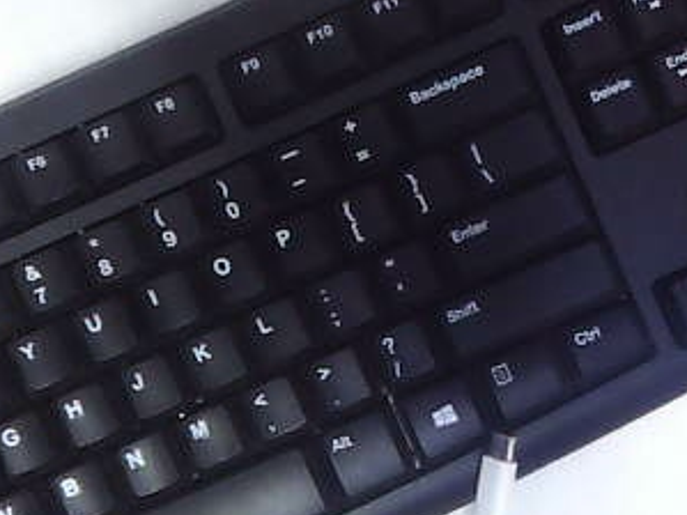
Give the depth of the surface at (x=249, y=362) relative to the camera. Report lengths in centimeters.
28.3 cm.

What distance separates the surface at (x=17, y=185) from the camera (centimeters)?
28.4 cm.

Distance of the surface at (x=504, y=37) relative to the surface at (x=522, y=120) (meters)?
0.023 m.

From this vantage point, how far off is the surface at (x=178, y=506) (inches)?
11.2 in.

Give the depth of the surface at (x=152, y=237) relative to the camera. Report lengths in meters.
0.282 m.

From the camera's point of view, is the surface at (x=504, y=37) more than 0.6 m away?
No.

